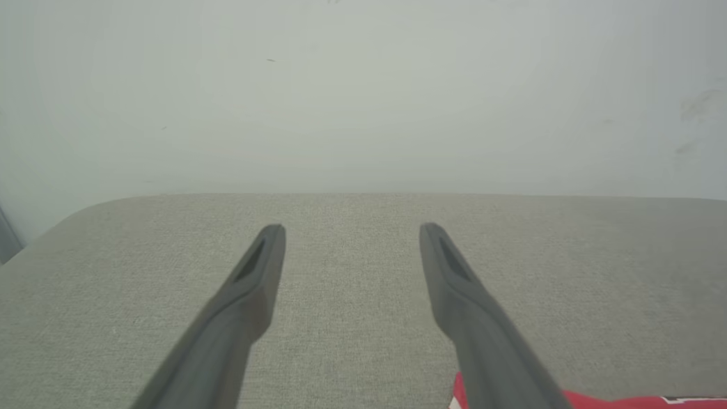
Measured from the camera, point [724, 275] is 13.6 in away.
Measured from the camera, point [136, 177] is 27.5 in away.
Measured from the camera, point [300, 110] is 24.9 in away.
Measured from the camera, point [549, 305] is 12.1 in away.
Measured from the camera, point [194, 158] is 26.7 in away.
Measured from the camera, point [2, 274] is 13.9 in away.
